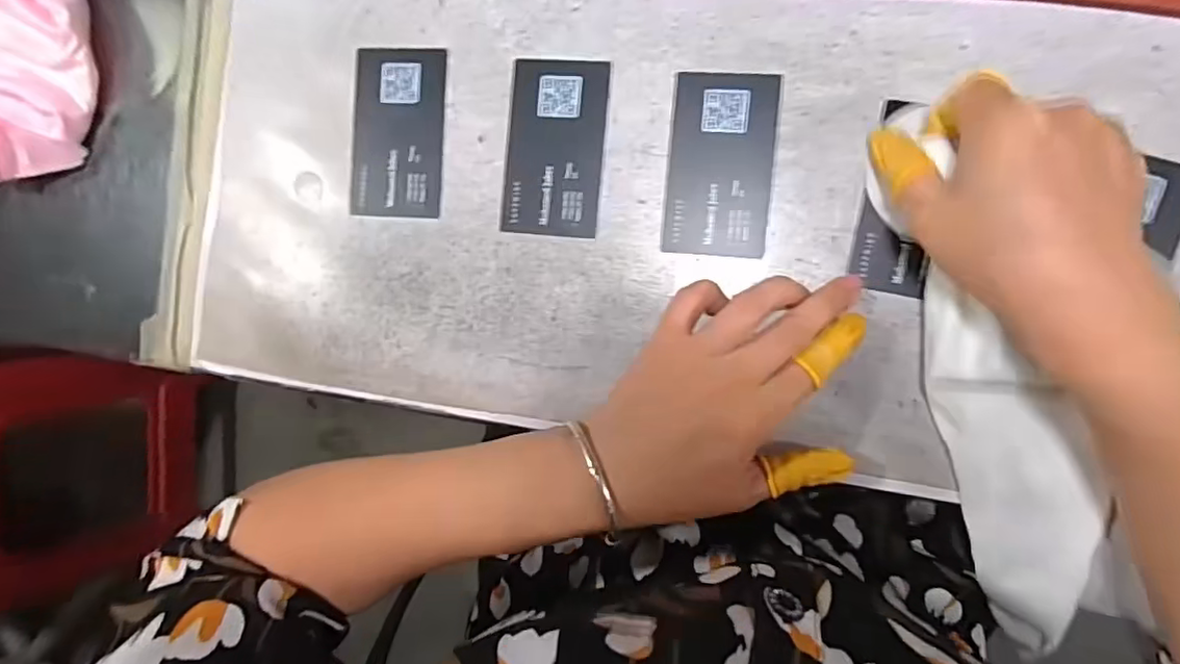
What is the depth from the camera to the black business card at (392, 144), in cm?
32.3
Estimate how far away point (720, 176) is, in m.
0.296
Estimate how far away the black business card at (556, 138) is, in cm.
31.1
